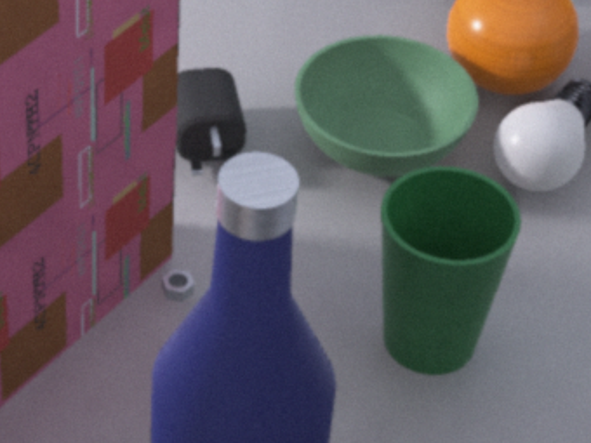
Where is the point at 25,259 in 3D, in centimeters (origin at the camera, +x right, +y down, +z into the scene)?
(-13.5, 1.9, 96.4)

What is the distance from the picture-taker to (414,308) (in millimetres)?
1014

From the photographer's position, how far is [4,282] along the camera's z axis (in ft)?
3.141

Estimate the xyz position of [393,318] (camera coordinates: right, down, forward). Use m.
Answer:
(0.052, 0.051, 1.036)

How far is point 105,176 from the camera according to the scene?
992 mm

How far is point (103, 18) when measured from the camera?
3.006ft

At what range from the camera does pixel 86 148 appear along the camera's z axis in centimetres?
96.2

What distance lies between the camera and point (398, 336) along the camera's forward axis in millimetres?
1041

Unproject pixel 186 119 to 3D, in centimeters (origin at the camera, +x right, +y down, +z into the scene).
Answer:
(-6.4, -6.0, 113.6)

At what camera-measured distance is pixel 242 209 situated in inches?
27.98

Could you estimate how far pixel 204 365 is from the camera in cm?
76.6

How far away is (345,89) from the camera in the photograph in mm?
1193
